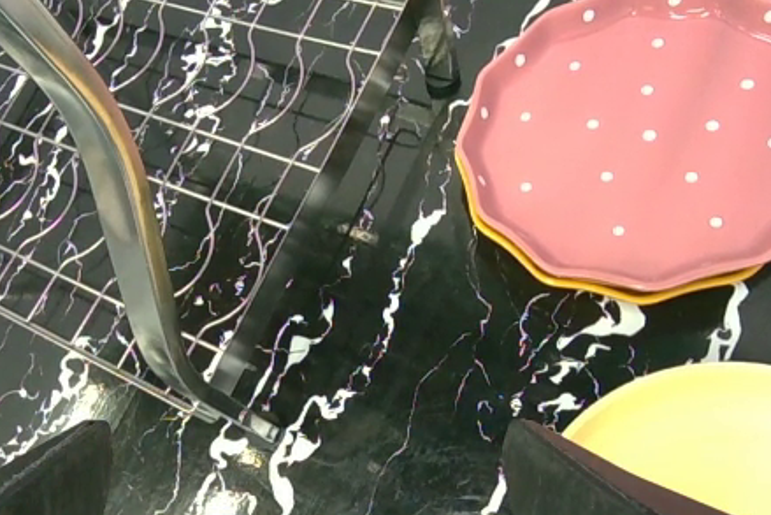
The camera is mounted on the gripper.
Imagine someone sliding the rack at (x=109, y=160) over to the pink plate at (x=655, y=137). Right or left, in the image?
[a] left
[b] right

b

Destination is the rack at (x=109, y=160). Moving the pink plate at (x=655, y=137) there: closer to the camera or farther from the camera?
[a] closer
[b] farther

a

